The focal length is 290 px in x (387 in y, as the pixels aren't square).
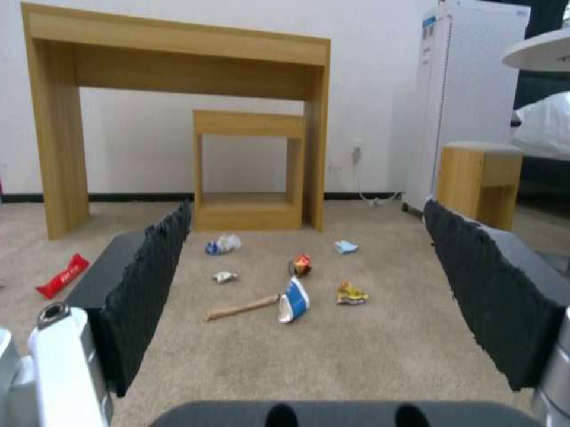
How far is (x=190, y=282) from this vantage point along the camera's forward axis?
1.051 metres

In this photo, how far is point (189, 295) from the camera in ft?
3.193

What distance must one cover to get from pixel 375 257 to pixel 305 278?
412 millimetres

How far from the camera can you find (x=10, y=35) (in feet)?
5.489

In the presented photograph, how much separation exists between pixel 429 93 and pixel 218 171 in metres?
1.464

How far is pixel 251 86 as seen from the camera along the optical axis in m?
1.730

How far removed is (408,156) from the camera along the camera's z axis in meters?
2.374

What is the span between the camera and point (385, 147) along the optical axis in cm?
232.0

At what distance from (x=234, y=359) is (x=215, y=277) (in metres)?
0.375

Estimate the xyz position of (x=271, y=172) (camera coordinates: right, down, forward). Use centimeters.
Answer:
(-11.2, -22.7, 212.9)

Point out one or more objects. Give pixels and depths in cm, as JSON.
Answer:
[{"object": "blue-white cup", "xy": [294, 300], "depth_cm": 89.1}]

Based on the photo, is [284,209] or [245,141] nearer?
[284,209]

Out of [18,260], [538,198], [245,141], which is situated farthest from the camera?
[538,198]

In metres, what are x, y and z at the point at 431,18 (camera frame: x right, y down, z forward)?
(0.918, -0.924, 1.782)

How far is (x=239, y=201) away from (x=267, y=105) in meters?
0.670

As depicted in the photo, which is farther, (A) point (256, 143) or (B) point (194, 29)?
(A) point (256, 143)

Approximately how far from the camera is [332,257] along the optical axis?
4.315 ft

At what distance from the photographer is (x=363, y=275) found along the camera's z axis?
1178 mm
